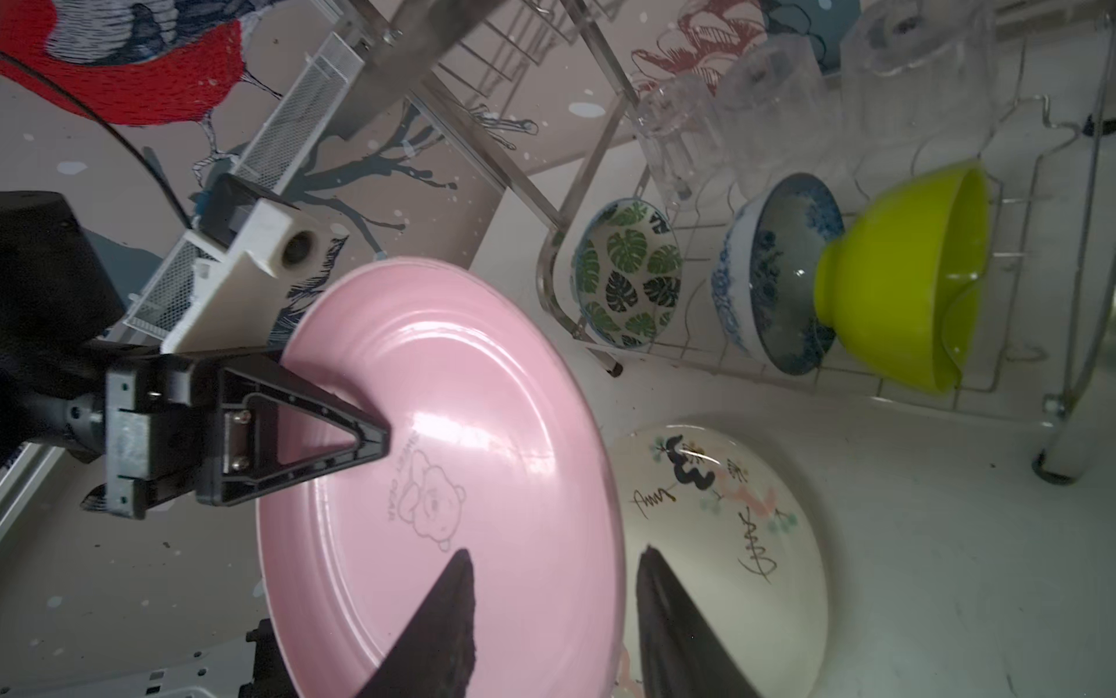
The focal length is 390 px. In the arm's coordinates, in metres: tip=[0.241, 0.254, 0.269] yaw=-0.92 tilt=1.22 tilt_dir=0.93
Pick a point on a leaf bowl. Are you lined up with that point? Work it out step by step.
Leaf bowl: pixel (625, 277)
Spot straight below the gripper: (624, 586)
Gap right in the image ≈ -0.040 m
Gap up in the image ≈ 0.272 m
Image right, in the arm's axes = (cos(yaw), sin(yaw)) = (cos(-0.92), sin(-0.92)) = (0.606, -0.796)
Image up, in the arm's axes = (-sin(yaw), cos(yaw)) = (0.796, 0.606)
Move = gap right · image right + gap up · image up = -0.040 · (0.606, -0.796) + 0.272 · (0.796, 0.606) = (0.192, 0.197) m
Target = tip + move = (0.241, 0.254) + (0.192, 0.197) = (0.433, 0.451) m
Length of the move = √(0.192² + 0.197²) = 0.275 m
Lined up (within 0.02 m)? 0.275 ≥ 0.02, so no
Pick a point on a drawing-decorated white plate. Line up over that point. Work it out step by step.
Drawing-decorated white plate: pixel (707, 505)
Spot straight below the gripper: (624, 586)
Gap right in the image ≈ -0.028 m (measured parallel to the ground, though from here the point appears right of the landing spot)
Gap up in the image ≈ 0.074 m
Image right, in the arm's axes = (cos(yaw), sin(yaw)) = (cos(-0.92), sin(-0.92)) = (0.606, -0.796)
Image up, in the arm's axes = (-sin(yaw), cos(yaw)) = (0.796, 0.606)
Move = gap right · image right + gap up · image up = -0.028 · (0.606, -0.796) + 0.074 · (0.796, 0.606) = (0.042, 0.067) m
Target = tip + move = (0.241, 0.254) + (0.042, 0.067) = (0.283, 0.321) m
Length of the move = √(0.042² + 0.067²) = 0.079 m
Lined up to begin with (within 0.02 m)? 0.079 ≥ 0.02, so no
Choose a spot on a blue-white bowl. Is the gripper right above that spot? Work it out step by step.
Blue-white bowl: pixel (784, 226)
Spot straight below the gripper: (624, 586)
Gap right in the image ≈ 0.094 m
Gap up in the image ≈ 0.215 m
Image right, in the arm's axes = (cos(yaw), sin(yaw)) = (cos(-0.92), sin(-0.92)) = (0.606, -0.796)
Image up, in the arm's axes = (-sin(yaw), cos(yaw)) = (0.796, 0.606)
Move = gap right · image right + gap up · image up = 0.094 · (0.606, -0.796) + 0.215 · (0.796, 0.606) = (0.228, 0.055) m
Target = tip + move = (0.241, 0.254) + (0.228, 0.055) = (0.469, 0.309) m
Length of the move = √(0.228² + 0.055²) = 0.235 m
Lined up (within 0.02 m)? 0.235 ≥ 0.02, so no
